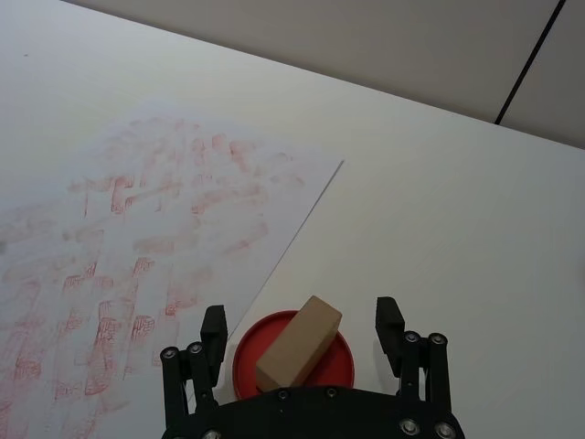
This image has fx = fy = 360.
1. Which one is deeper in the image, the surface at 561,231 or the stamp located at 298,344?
The surface at 561,231.
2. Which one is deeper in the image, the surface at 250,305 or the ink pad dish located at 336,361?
The surface at 250,305.
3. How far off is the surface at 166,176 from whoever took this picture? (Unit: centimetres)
Approx. 29.3 centimetres.
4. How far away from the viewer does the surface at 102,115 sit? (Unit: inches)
Approx. 13.5 inches.
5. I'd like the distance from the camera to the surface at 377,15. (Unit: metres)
Approx. 0.355 metres.
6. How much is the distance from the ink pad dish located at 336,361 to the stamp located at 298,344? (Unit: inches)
Approx. 1.4 inches.
